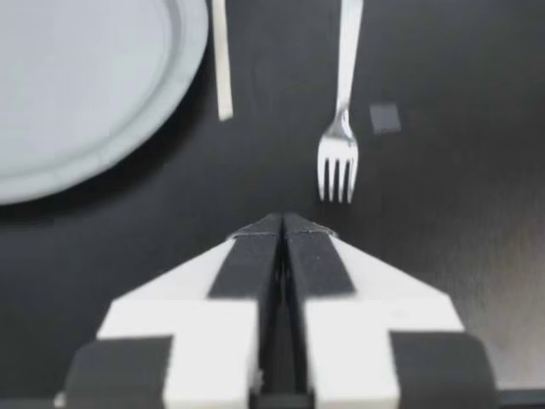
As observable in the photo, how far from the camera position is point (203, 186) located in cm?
33.9

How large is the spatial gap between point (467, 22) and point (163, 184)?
0.25 m

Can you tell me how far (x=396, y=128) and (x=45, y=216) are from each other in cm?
22.9

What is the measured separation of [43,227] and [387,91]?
9.39 inches

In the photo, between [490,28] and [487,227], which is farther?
[490,28]

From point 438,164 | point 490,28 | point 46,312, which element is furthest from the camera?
point 490,28

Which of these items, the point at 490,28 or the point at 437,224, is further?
the point at 490,28

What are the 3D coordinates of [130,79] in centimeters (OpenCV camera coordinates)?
(-10.9, -8.4, 37.2)

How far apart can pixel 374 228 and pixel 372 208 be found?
14 millimetres

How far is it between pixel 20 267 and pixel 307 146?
0.617ft

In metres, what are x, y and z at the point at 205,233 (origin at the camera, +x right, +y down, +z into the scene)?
(-0.050, 0.019, 0.325)

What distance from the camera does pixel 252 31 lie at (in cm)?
39.5

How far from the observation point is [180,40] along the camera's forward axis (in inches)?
14.89

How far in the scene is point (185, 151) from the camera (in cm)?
35.1

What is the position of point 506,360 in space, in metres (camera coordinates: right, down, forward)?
(0.118, 0.087, 0.294)

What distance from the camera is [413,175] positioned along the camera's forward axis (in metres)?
0.34

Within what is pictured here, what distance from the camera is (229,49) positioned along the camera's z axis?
38.8 centimetres

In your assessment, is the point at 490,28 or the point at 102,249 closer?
the point at 102,249

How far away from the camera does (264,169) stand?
346 mm

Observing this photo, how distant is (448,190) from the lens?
0.34m

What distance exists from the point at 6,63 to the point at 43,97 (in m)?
0.04

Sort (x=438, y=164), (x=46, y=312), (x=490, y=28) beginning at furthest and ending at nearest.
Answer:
(x=490, y=28)
(x=438, y=164)
(x=46, y=312)

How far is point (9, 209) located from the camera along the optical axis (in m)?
0.33
